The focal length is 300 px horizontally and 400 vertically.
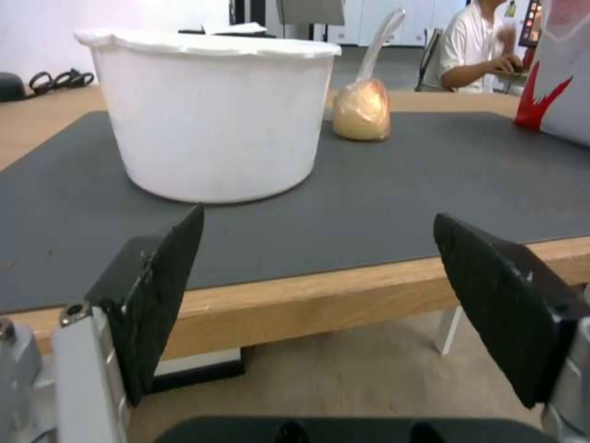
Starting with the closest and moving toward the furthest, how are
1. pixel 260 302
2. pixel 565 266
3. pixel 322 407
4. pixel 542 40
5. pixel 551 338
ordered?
pixel 551 338
pixel 260 302
pixel 565 266
pixel 542 40
pixel 322 407

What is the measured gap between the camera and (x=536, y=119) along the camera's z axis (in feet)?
1.67

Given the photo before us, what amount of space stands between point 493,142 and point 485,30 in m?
1.98

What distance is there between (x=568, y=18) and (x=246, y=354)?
3.599 ft

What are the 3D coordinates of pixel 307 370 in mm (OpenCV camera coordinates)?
(48, 411, 1097)

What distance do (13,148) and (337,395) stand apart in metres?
0.99

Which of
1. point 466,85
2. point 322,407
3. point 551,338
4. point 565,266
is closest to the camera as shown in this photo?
point 551,338

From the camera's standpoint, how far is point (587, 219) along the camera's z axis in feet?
0.90

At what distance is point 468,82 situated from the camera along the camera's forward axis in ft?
6.00

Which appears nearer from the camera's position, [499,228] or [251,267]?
[251,267]

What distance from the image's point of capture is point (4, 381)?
0.07m

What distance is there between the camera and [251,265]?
190 mm

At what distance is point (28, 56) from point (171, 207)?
0.65m

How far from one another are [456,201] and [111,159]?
0.35 m

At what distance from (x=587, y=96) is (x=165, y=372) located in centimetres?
116.1

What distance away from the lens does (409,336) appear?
4.104 feet

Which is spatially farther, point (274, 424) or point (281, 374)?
point (281, 374)

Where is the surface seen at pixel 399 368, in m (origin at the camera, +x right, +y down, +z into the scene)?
(0.397, 0.419, 1.124)

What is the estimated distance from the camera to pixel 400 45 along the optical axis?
2.87m

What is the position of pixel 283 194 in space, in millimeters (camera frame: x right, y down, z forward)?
(-10, -19, 266)

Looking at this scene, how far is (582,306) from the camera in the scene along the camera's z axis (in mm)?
73

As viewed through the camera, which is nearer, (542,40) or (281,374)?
(542,40)

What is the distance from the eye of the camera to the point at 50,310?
15.2 cm
